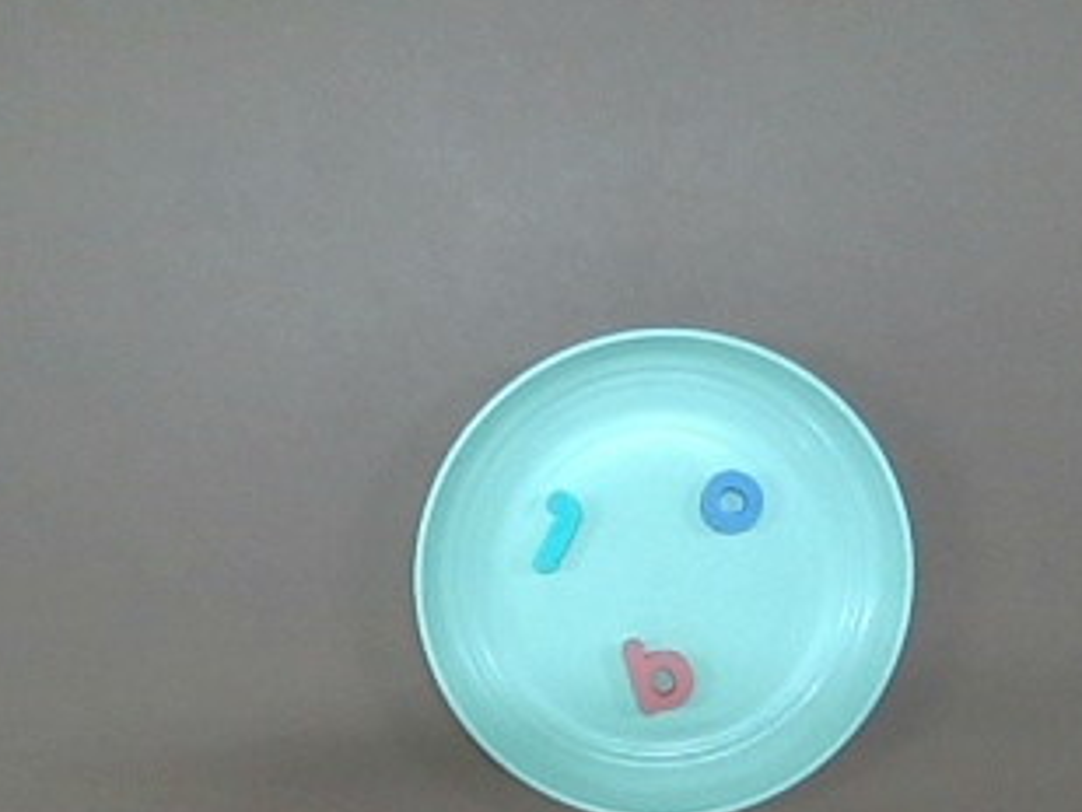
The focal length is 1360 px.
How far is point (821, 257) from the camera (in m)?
0.544
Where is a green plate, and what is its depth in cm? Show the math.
Position in the image: (663, 568)
Endpoints: (414, 575), (912, 575)
Size in the image = 912 - 414 = 498 px
Real size ≈ 19.7 cm
Depth = focal length · real size / size in the image = 1360 · 19.7 / 498 = 53.8 cm
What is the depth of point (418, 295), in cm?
54.7
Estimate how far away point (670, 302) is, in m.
0.547
